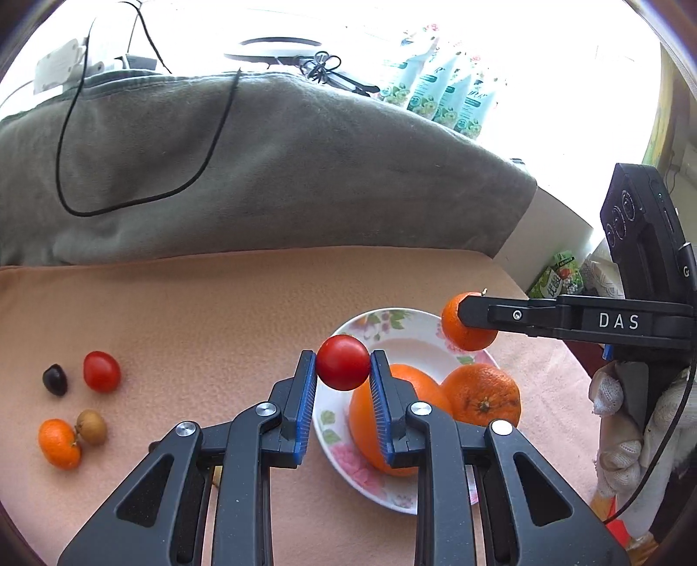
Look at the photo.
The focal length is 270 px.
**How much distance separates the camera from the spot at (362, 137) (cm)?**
Depth: 22.7 cm.

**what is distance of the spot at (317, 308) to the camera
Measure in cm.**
Looks like 26.0 cm.

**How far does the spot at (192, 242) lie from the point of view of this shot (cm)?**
22.5 cm from the camera.

